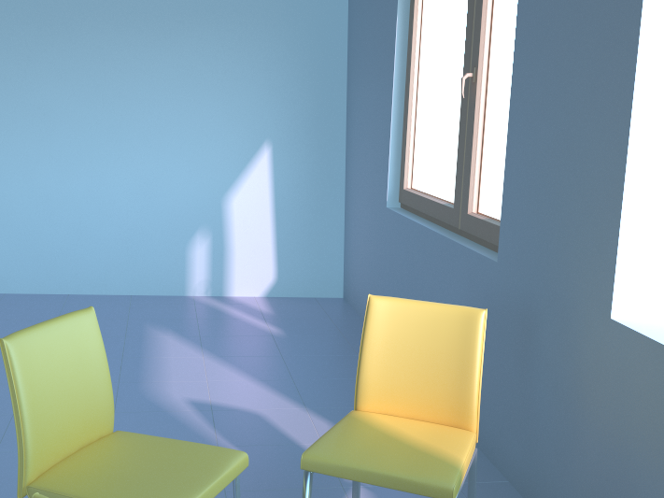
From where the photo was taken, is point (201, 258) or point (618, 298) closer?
point (618, 298)

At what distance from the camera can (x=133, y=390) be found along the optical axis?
3526 millimetres

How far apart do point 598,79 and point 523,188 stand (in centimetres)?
54

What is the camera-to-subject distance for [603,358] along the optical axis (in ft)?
7.46

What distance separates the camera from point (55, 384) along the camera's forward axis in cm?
196

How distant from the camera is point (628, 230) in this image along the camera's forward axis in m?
2.20

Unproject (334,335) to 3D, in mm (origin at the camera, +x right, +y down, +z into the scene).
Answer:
(13, 471, 4510)

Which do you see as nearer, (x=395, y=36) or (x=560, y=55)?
(x=560, y=55)

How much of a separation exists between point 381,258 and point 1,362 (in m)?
1.99

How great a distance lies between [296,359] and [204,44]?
7.21ft

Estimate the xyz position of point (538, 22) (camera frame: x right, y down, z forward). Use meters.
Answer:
(0.65, -0.72, 2.66)

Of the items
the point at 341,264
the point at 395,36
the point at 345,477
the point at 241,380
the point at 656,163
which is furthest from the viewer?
the point at 341,264

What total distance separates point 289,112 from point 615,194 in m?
3.29

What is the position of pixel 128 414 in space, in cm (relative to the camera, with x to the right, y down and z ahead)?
(-81, 66, 326)

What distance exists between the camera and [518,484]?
279cm

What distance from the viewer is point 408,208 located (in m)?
4.26

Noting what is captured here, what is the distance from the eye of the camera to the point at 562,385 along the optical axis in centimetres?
250

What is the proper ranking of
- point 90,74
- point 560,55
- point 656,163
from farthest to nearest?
point 90,74 > point 560,55 > point 656,163

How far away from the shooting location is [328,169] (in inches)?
210

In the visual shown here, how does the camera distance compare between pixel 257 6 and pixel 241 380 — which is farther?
pixel 257 6

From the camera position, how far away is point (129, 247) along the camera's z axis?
202 inches

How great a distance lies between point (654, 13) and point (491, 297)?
1.21 meters

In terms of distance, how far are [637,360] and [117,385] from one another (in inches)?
88.8
